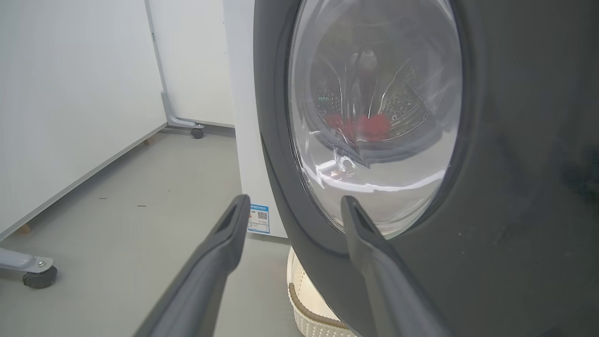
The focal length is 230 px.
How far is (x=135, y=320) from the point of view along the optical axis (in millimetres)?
401

